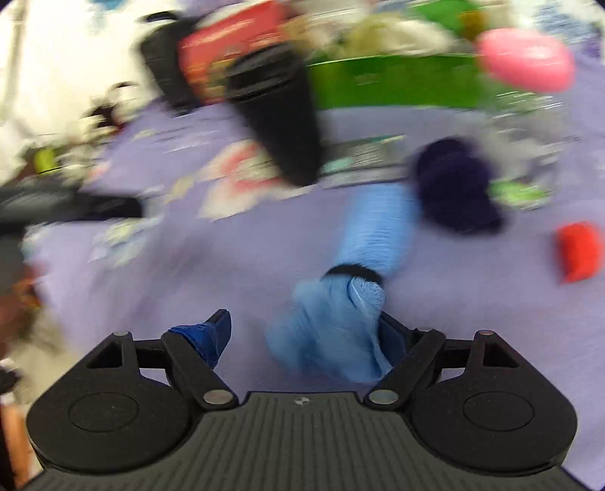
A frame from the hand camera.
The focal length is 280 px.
Question: What's the straight distance from the rolled light blue cloth near [351, 287] over to the spot at pixel [168, 192]?
Answer: About 30.1 centimeters.

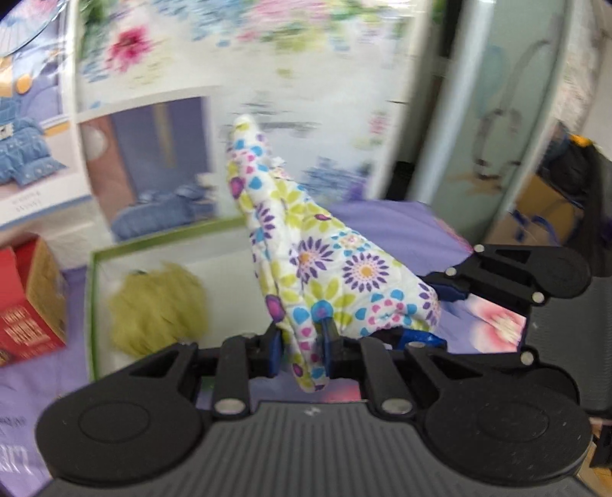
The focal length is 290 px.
Question: What's the straight distance from the bench near [394, 230] over to the green box near [91, 306]?
Answer: About 51.8 centimeters.

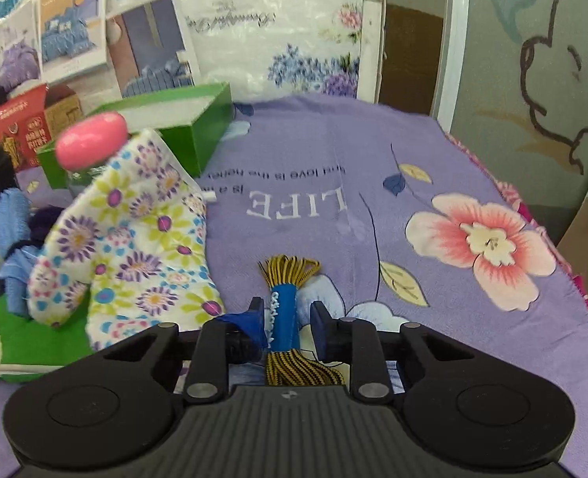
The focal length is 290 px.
Question: What's the straight distance from the blue sleeve near [284, 319] over to the floral mitt near [132, 245]?
Answer: About 12.8 centimeters.

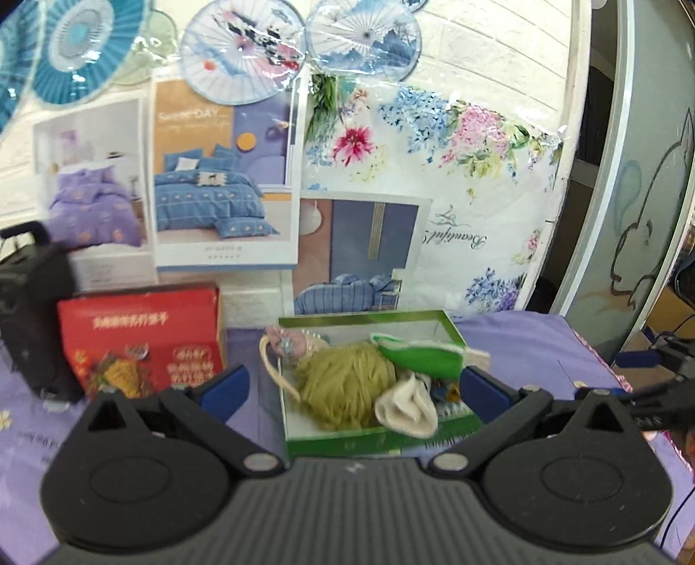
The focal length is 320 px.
Question: What's the straight distance from the green box near [382, 440] over to the red carton near [143, 347]?
Answer: About 31.2 centimeters.

